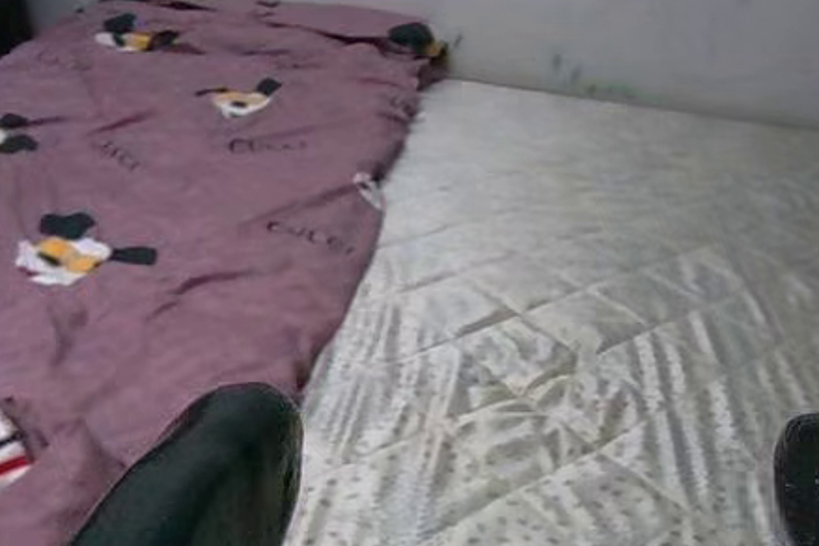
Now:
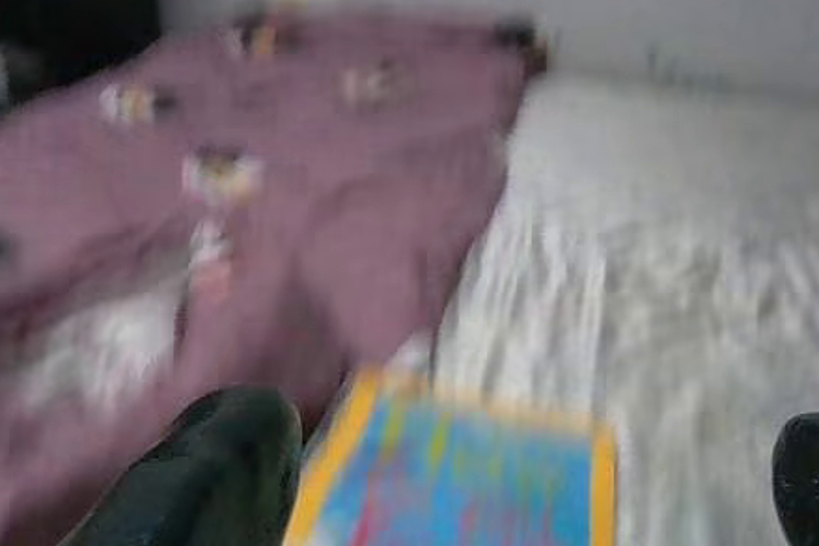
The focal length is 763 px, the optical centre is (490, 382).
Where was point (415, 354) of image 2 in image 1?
hidden
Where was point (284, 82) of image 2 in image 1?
[152, 111]
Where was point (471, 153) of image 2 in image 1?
[339, 219]
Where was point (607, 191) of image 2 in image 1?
[478, 262]
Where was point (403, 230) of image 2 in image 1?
[242, 353]
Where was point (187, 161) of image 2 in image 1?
[26, 240]
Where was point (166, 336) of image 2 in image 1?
out of view
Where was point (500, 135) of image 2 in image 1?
[378, 184]
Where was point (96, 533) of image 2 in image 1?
on the gripper
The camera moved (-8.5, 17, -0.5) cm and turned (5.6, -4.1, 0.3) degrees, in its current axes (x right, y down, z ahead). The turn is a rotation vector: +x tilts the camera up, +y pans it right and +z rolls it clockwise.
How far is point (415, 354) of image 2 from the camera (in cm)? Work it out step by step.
Same point in image 1: hidden, so can't triangulate
Estimated depth: about 50.7 cm
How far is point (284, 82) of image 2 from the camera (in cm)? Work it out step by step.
Same point in image 1: (152, 111)
Lens distortion: small
With the camera's turn undone = (152, 111) rotated by (-5.6, 4.1, -0.3) degrees = (223, 200)
Disparity in y = 200 - 82 = 118 px
Pixels from centre = 200 - 382 = -182 px
Depth = (focal length * move down - pixels from centre * move ahead) / disparity = (763 * 17 - (-182) * (-0.5)) / 118 = (12971 - 91) / 118 = 12880 / 118 = 109.2 cm
